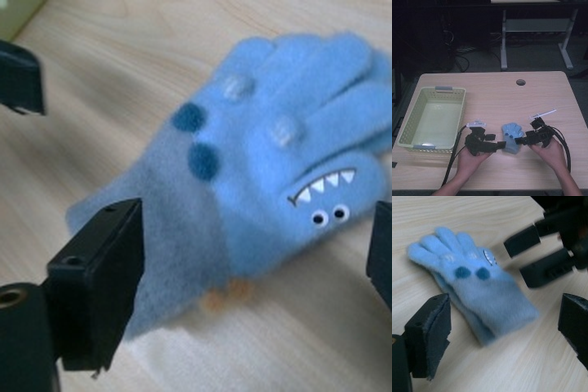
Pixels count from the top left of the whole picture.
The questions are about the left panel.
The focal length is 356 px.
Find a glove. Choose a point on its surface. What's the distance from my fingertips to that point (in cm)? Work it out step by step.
Where the fingertips would meet: at (249, 223), depth ≈ 11.2 cm
Glove: at (268, 164), depth ≈ 13.2 cm
Forward = object depth − fingertip depth = 13.2 − 11.2 = 2.0 cm
Right of the fingertips ≈ 0.9 cm
Down from the fingertips ≈ -2.0 cm
Distance = √(forward² + right² + down²) = √(2.0² + 0.9² + (-2.0)²) = 3.0 cm
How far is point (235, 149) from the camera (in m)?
0.135
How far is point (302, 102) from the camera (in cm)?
13.7
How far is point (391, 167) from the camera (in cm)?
12.8
